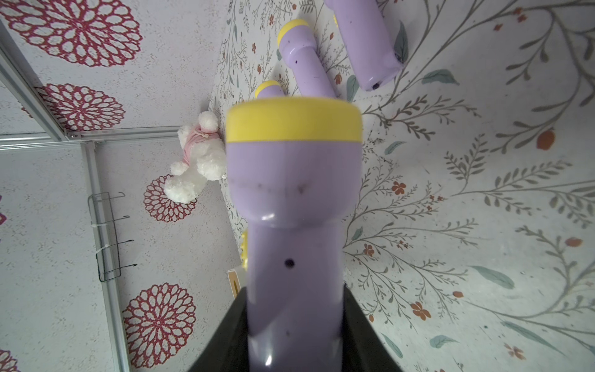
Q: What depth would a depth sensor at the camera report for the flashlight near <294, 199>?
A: approximately 0.062 m
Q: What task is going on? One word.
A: Grasping
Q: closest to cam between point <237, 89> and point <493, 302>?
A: point <493, 302>
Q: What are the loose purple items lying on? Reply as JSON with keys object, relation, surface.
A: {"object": "purple items", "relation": "on", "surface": "cloth"}
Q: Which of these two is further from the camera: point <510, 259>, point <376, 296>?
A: point <376, 296>
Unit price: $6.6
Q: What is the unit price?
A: $6.6 per unit
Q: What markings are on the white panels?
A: They have round, red, lace-like designs.
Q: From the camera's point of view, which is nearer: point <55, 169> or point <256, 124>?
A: point <256, 124>
